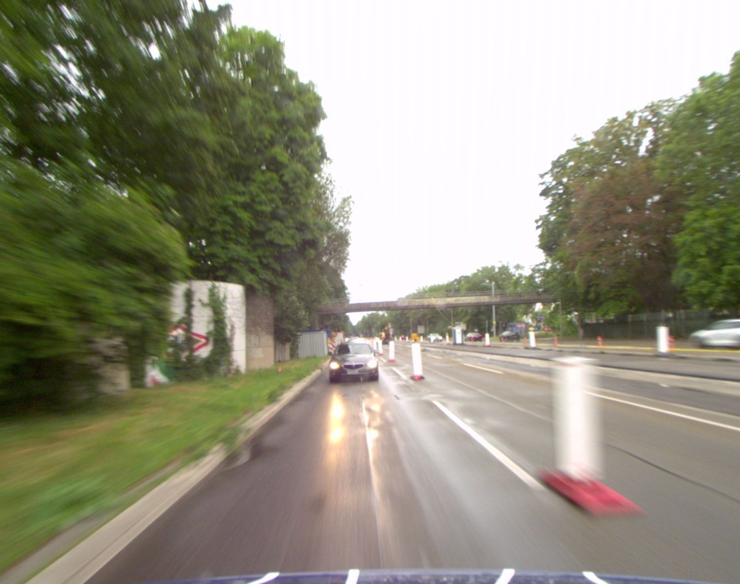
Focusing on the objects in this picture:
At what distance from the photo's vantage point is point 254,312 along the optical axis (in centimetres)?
2436

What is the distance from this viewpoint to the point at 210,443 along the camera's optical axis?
6.36 m

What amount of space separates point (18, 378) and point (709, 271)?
38.6 metres

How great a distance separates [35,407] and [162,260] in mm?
3961

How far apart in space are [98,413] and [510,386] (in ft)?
34.2

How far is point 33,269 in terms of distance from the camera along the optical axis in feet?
22.7

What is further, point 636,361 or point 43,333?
point 636,361

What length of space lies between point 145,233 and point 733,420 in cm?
1064

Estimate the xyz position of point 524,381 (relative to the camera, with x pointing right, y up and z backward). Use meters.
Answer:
(4.69, -2.79, -13.93)

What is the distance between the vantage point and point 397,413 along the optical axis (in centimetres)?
949

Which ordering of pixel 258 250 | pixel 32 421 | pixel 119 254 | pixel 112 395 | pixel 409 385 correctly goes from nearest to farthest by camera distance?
1. pixel 119 254
2. pixel 32 421
3. pixel 112 395
4. pixel 409 385
5. pixel 258 250

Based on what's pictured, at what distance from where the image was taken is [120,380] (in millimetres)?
12224

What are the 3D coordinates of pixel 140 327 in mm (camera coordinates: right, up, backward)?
(-4318, -672, -8379)

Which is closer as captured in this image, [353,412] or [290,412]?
[353,412]

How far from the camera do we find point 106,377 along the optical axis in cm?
1014

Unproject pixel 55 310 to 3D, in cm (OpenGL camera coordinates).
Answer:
(-479, -29, -677)

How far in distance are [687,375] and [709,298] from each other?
77.7 feet

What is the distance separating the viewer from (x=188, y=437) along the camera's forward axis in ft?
22.2

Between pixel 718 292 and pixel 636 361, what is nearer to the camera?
pixel 636 361

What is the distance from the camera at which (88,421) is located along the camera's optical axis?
884 cm

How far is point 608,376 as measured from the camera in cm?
1461

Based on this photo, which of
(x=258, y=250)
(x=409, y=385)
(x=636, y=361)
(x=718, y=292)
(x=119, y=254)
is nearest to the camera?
(x=119, y=254)

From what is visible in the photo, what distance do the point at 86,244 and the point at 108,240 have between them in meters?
0.44
